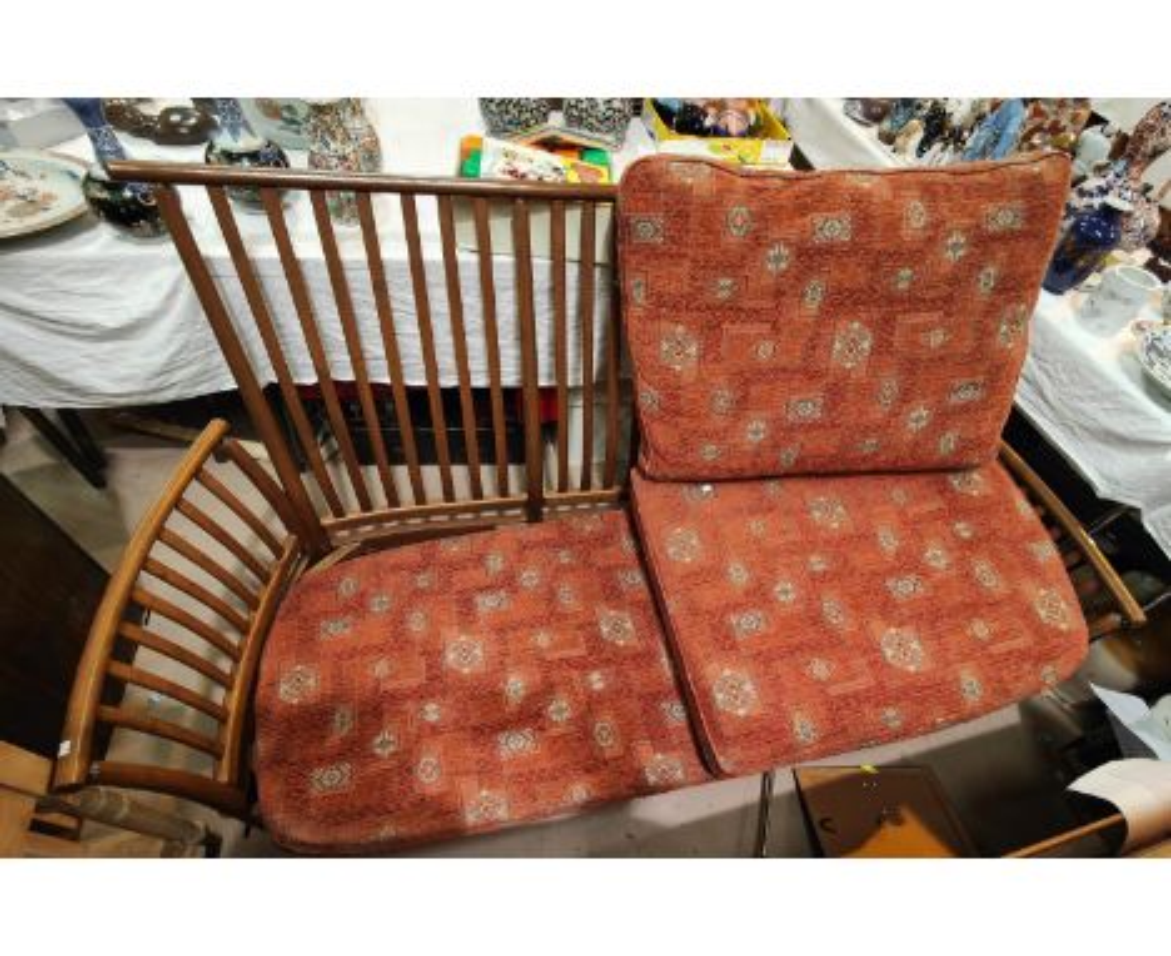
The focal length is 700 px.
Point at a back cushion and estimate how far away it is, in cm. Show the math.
Position in the image: (829, 311)
Endpoints: (634, 341), (1039, 281)
Apparent size = √((1039 − 634)² + (341 − 281)²) = 409 px
Physical size ≈ 48.7 cm
Depth = focal length × physical size / apparent size = 700 × 48.7 / 409 = 83.3 cm
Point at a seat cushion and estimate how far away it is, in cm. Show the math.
Position in the image: (854, 609)
Endpoints: (664, 609), (1074, 604)
Apparent size = √((1074 − 664)² + (609 − 604)²) = 410 px
Physical size ≈ 50.4 cm
Depth = focal length × physical size / apparent size = 700 × 50.4 / 410 = 86.0 cm
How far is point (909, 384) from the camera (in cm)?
88.8
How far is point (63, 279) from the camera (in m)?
1.003
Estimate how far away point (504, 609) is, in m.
0.886
